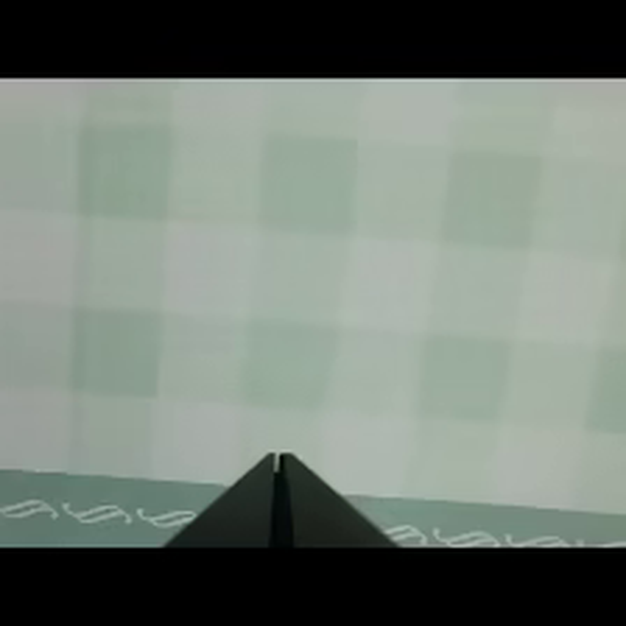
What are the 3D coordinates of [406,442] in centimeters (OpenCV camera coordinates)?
(6.6, 4.7, 31.3)

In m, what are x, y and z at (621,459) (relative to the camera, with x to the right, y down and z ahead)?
(0.173, 0.055, 0.318)

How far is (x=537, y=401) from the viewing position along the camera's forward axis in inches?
12.25

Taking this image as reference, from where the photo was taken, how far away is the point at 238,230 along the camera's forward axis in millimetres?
293

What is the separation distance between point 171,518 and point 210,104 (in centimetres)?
19.7

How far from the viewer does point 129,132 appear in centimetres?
28.5

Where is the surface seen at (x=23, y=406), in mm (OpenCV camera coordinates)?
(-118, 28, 306)

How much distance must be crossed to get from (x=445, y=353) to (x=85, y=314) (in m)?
0.171

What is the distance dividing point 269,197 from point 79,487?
16.8cm

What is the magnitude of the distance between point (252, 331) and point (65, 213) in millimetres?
100

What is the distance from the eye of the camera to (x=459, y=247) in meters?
0.296

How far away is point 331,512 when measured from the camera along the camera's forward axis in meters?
0.148

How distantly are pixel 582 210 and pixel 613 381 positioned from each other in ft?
0.275

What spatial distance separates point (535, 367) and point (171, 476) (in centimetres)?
18.4

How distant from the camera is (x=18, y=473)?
314mm

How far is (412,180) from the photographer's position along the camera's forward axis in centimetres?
28.9

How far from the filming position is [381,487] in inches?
12.48

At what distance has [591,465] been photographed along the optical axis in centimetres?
31.8
